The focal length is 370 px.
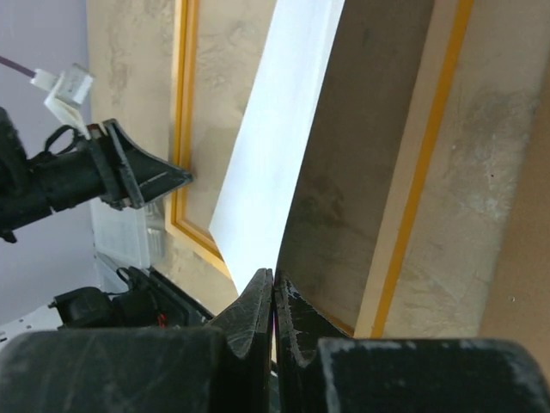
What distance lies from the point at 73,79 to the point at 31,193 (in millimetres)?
123

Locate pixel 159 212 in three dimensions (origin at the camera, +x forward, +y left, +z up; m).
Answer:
(0.562, 0.174, -0.010)

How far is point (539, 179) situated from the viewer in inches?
8.36

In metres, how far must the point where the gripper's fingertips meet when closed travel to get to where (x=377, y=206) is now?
0.170

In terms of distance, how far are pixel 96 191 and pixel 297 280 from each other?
23.2 cm

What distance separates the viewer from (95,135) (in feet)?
1.279

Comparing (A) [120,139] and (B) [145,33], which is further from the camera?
(B) [145,33]

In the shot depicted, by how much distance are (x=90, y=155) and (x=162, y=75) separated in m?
0.184

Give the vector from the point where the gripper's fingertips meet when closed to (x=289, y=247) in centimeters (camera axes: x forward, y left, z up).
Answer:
(22.5, -1.5, -1.3)

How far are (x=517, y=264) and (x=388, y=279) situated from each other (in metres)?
0.088

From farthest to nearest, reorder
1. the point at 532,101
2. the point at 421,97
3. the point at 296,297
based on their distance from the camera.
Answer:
1. the point at 421,97
2. the point at 532,101
3. the point at 296,297

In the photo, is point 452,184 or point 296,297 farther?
point 452,184

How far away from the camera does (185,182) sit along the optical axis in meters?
0.463

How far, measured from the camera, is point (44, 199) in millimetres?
368

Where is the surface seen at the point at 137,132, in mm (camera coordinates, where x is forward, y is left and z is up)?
(596, 218, 118)

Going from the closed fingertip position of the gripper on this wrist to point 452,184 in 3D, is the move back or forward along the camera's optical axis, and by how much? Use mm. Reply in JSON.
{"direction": "forward", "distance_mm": 101}

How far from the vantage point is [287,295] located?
0.352ft

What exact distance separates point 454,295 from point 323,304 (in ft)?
0.409

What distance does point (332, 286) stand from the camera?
339mm

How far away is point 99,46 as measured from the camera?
2.201ft

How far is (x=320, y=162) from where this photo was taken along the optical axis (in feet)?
1.085

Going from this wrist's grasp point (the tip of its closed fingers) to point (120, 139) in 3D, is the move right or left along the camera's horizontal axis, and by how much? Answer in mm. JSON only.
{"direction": "left", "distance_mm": 163}

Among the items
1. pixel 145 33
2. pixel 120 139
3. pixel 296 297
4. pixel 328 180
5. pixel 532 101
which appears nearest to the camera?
pixel 296 297

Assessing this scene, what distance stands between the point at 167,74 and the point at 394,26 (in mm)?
337

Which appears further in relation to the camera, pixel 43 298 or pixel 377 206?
pixel 43 298

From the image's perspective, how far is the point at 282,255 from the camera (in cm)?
38.2

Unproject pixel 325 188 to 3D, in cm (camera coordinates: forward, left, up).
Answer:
(33.0, -4.4, 1.5)
